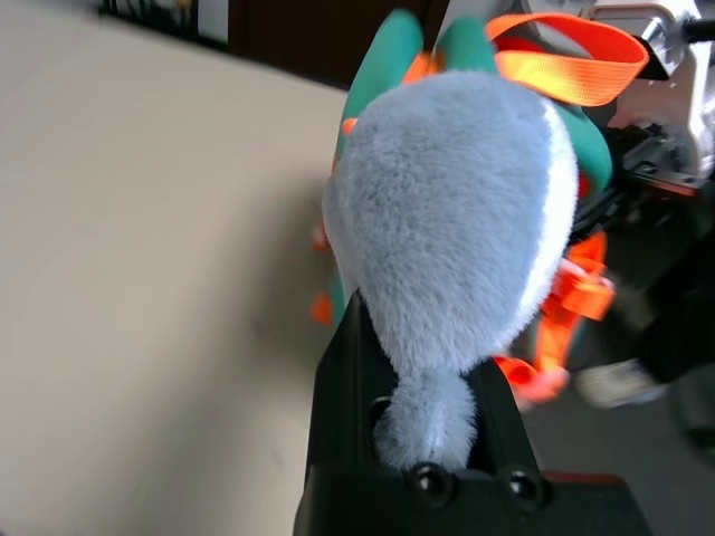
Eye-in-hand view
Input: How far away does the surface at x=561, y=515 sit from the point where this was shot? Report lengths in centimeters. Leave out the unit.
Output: 6.1
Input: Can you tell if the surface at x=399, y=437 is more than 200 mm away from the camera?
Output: No.
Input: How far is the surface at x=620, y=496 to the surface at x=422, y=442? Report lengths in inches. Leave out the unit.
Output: 1.2
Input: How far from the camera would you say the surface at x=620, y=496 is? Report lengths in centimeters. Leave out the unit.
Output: 6.3
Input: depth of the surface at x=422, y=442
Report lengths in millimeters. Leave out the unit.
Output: 81
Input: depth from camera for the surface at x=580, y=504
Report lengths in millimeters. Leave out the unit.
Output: 62
